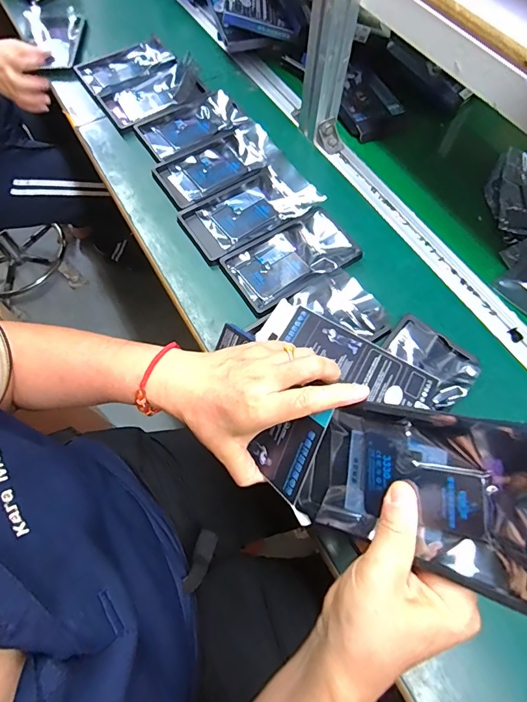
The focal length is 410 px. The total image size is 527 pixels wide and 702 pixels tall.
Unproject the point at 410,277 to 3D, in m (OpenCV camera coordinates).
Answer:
(0.182, -0.093, 0.511)

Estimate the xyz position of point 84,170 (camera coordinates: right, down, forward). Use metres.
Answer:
(-0.399, -0.404, 0.874)

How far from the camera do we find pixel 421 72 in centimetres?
63.9

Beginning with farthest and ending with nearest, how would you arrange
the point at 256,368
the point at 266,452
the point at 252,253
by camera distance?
the point at 252,253 → the point at 266,452 → the point at 256,368

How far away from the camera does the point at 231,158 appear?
579mm

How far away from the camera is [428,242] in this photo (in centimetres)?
54.6

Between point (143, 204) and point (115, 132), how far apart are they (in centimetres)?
16.4

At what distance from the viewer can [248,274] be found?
506 millimetres

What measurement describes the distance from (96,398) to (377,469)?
0.24 m

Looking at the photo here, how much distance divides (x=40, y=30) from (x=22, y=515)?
0.82m

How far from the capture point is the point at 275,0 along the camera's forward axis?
0.64m

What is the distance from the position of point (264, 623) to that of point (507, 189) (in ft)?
2.17

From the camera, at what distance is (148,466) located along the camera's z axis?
526mm

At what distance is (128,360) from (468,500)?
0.874ft

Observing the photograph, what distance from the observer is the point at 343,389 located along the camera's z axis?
0.30 m

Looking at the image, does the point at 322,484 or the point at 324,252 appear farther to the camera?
the point at 324,252

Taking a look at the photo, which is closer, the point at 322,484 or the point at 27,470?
the point at 27,470

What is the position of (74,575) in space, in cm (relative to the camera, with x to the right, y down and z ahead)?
(-11.4, 13.4, 25.9)

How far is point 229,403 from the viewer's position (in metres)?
0.32

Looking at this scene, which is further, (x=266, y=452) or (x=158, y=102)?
(x=158, y=102)

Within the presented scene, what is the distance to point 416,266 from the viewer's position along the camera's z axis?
519 mm

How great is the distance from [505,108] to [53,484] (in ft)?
1.62

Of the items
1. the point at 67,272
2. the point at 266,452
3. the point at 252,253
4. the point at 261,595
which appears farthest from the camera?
the point at 67,272
